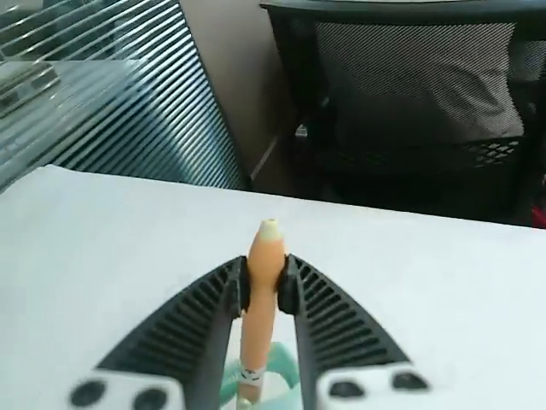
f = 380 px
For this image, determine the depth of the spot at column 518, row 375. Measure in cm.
around 33.7 centimeters
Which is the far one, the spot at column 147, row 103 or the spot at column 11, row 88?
the spot at column 147, row 103
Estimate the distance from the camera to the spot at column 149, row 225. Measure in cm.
around 54.3 centimeters
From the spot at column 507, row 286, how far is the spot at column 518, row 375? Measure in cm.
around 9.2 centimeters
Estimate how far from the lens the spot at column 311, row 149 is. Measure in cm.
around 81.4 centimeters
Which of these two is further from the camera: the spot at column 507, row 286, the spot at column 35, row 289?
the spot at column 35, row 289
